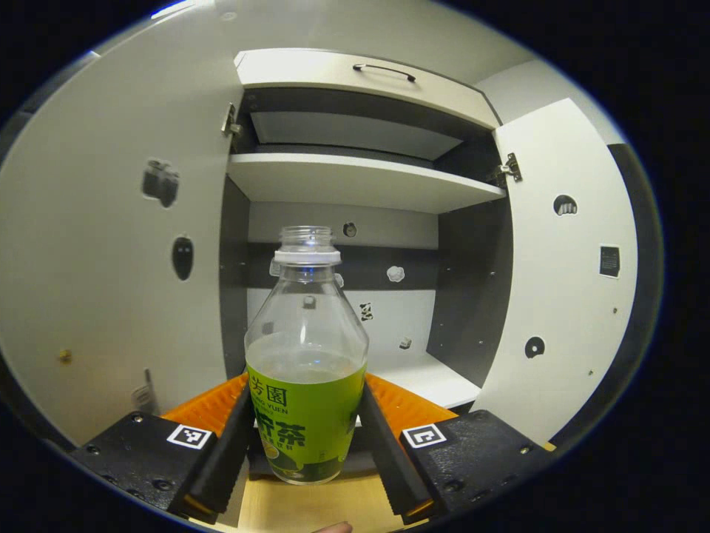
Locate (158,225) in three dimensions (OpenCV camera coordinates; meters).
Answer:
(-0.128, -0.033, 0.115)

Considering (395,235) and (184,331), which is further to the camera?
(395,235)

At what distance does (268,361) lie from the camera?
91mm

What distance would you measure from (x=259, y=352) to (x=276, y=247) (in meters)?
0.448

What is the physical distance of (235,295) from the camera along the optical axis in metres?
0.391

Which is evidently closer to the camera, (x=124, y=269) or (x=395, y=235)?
(x=124, y=269)

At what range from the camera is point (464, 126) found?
367 millimetres

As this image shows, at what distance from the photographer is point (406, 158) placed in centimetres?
59.8

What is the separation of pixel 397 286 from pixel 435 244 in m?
0.167

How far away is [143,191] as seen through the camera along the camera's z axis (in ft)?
0.299

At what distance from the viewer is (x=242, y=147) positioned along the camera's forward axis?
324 millimetres

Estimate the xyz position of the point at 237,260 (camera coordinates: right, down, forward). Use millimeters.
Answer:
(-217, -13, 399)

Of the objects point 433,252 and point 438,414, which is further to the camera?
point 433,252

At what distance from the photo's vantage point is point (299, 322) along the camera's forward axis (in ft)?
0.326

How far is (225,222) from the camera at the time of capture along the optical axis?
0.316 m

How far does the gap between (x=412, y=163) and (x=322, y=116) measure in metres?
0.314

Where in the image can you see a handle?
(383,71)

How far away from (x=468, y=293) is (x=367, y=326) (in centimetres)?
26.0

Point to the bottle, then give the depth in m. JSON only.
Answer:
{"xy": [306, 370], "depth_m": 0.090}
